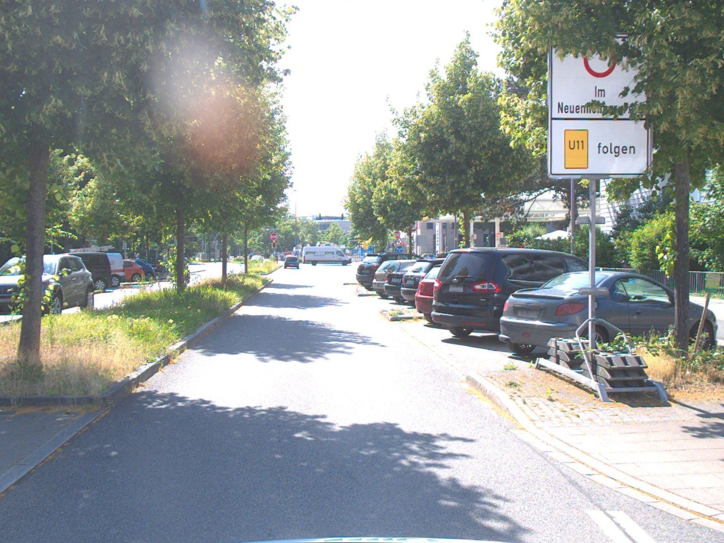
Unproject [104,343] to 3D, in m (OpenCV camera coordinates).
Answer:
(-3.12, 0.83, 8.80)

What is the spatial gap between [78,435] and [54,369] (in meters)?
2.01

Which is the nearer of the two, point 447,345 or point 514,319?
point 514,319

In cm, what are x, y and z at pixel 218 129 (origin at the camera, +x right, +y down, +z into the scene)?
(-359, -339, 1816)

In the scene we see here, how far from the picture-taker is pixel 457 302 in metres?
13.6

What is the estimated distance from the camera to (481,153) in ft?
64.2

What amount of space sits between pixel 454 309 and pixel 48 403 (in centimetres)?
816

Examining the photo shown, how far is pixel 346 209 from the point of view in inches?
1697

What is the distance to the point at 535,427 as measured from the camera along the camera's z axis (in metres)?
6.55

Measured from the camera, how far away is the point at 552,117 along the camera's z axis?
860 centimetres

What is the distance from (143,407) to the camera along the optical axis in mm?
7022

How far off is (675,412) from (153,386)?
213 inches

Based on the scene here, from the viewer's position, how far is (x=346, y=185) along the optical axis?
4194cm

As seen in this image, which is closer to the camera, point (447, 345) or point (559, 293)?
point (559, 293)

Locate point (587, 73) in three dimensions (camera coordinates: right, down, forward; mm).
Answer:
(2621, -2195, 8560)

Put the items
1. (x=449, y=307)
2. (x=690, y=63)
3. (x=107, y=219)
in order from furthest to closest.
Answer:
(x=107, y=219) > (x=449, y=307) > (x=690, y=63)

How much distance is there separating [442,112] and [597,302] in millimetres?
9457

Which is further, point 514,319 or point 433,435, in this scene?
point 514,319

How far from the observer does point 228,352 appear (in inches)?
443

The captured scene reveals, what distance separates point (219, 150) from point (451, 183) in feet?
19.8

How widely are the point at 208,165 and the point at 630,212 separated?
25191mm

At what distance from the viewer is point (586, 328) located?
10.8 metres

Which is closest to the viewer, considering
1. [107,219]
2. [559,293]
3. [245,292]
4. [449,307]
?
[559,293]
